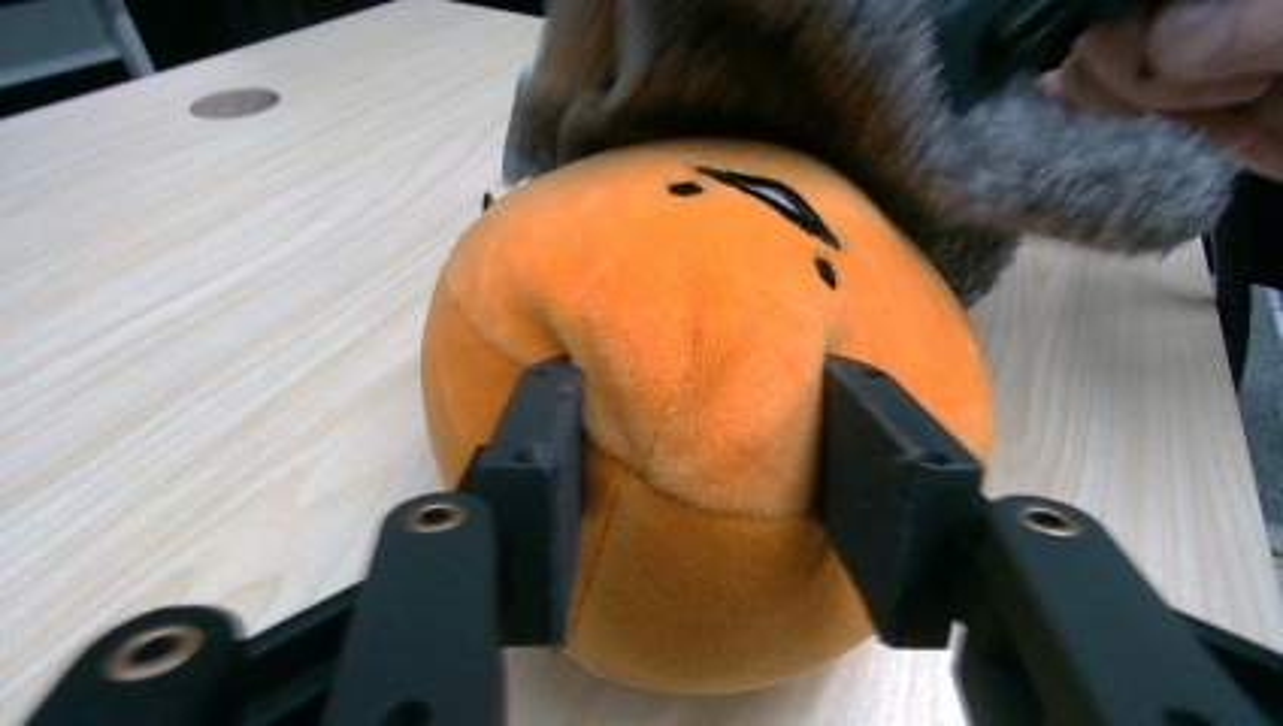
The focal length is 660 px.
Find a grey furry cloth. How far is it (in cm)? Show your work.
Pixel: (803, 74)
Edge pixels: (543, 42), (1212, 223)
Size in the image = √((1212 − 543)² + (223 − 42)²) = 693 px
True size ≈ 14.0 cm
Depth = focal length × true size / size in the image = 660 × 14.0 / 693 = 13.3 cm
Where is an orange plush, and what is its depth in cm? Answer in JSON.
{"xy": [691, 264], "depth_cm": 9.6}
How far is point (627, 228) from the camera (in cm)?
10.0
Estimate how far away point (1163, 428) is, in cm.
21.9
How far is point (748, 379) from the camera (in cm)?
8.9
